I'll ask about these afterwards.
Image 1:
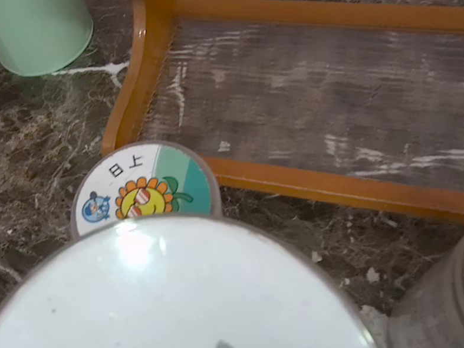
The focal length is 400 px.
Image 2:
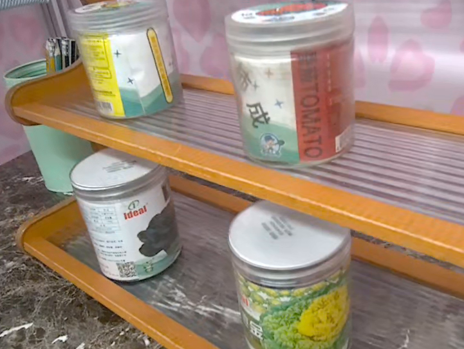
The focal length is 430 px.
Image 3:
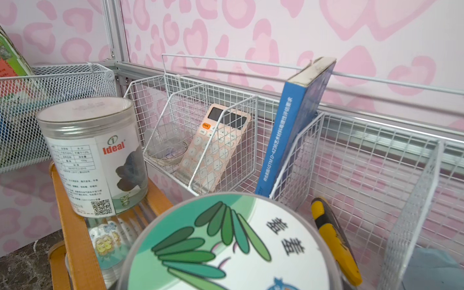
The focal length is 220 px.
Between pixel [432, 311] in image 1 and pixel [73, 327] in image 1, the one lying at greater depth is pixel [432, 311] in image 1.
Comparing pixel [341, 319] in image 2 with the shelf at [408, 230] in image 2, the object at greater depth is pixel [341, 319] in image 2.
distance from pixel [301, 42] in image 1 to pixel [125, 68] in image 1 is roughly 164 millimetres
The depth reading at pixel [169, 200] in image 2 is 439 millimetres.
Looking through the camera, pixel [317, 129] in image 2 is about 274 millimetres away.
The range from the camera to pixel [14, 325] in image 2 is 442 millimetres.
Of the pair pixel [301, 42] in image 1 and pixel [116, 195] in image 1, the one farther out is pixel [301, 42] in image 1.
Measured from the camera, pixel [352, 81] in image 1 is 365 millimetres away.
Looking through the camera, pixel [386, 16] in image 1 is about 383 millimetres away.
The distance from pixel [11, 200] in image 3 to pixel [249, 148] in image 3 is 641 millimetres.
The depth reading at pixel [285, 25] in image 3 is 336 millimetres.
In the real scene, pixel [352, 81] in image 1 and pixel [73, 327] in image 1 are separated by 337 millimetres, point to point.
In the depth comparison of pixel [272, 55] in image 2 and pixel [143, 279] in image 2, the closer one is pixel [272, 55] in image 2.
